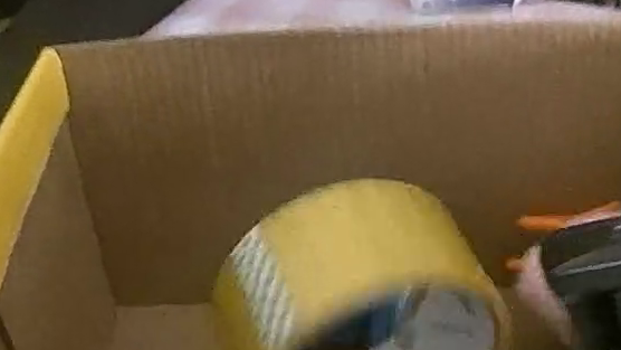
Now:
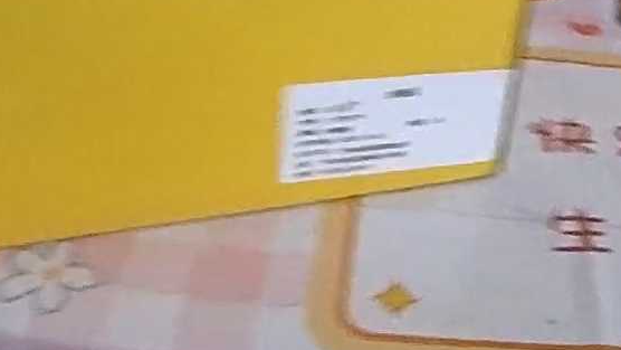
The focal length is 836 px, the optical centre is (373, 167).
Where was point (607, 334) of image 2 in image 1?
out of view
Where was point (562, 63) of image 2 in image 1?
out of view
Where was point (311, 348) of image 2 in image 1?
out of view
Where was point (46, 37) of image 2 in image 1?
out of view
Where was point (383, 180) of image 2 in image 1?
out of view
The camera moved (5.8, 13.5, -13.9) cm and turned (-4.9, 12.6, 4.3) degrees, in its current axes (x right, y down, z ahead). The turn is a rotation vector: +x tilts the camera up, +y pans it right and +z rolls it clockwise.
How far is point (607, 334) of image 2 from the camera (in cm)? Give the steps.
In image 1: out of view, so can't triangulate
Depth by eye ~ 28.6 cm
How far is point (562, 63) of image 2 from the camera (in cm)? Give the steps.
In image 1: out of view, so can't triangulate
Depth by eye ~ 42.8 cm
